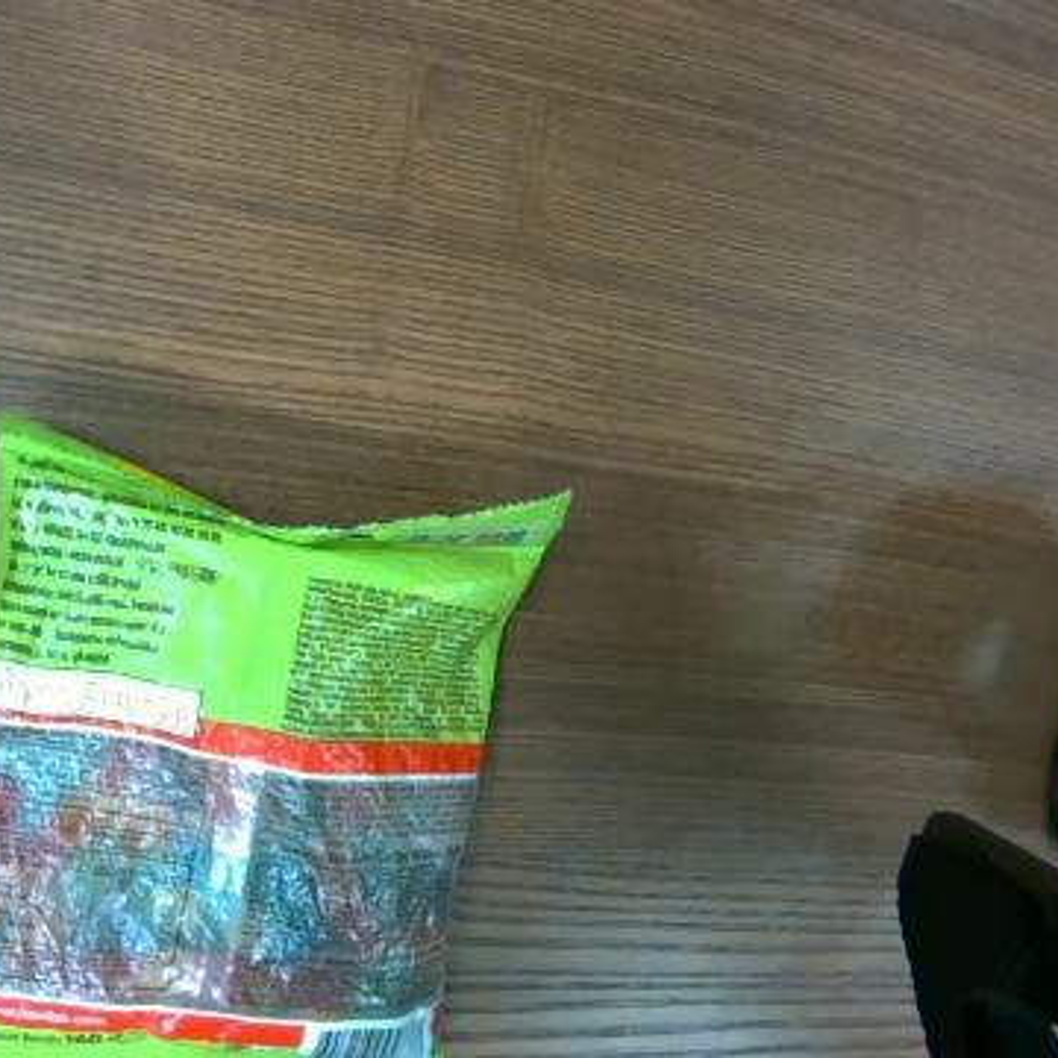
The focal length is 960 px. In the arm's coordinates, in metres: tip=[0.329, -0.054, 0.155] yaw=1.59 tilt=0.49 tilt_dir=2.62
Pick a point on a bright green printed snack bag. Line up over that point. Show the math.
Bright green printed snack bag: pixel (236, 665)
Going straight down, the gripper lands at: (271, 650)
Gap right in the picture: about -0.008 m
Gap up in the picture: about -0.004 m
Picture right, in the arm's axes = (cos(yaw), sin(yaw)) = (cos(1.59), sin(1.59)) = (-0.019, 1.000)
Picture up, in the arm's axes = (-sin(yaw), cos(yaw)) = (-1.000, -0.019)
Move = gap right * picture right + gap up * picture up = -0.008 * (-0.019, 1.000) + (-0.004) * (-1.000, -0.019) = (0.004, -0.008) m
New position = tip + move = (0.329, -0.054) + (0.004, -0.008) = (0.333, -0.062) m
Length of the move = sqrt(0.004^2 + (-0.008)^2) = 0.009 m
Already lined up (within 0.02 m)? 0.009 < 0.02, so yes
